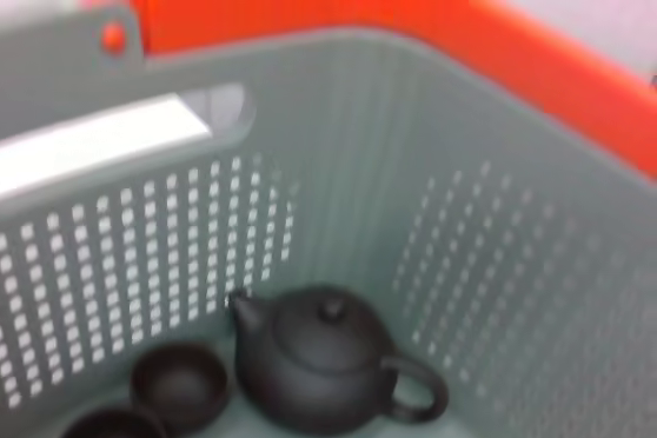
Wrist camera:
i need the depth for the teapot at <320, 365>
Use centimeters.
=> Maybe 33.5 centimeters.
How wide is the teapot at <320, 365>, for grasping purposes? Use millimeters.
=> Roughly 88 millimeters.
